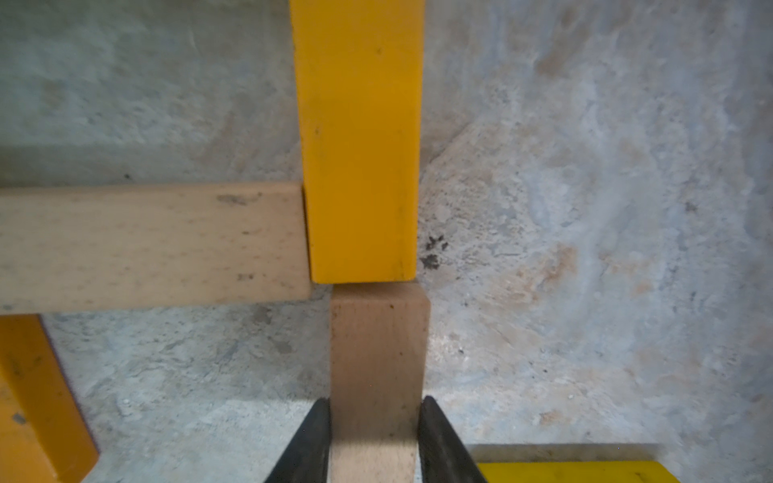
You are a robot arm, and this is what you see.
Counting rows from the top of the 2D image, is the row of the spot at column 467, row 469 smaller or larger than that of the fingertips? Larger.
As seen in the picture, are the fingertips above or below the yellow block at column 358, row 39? Below.
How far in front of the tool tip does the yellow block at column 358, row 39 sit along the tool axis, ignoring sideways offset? Roughly 0.011 metres.
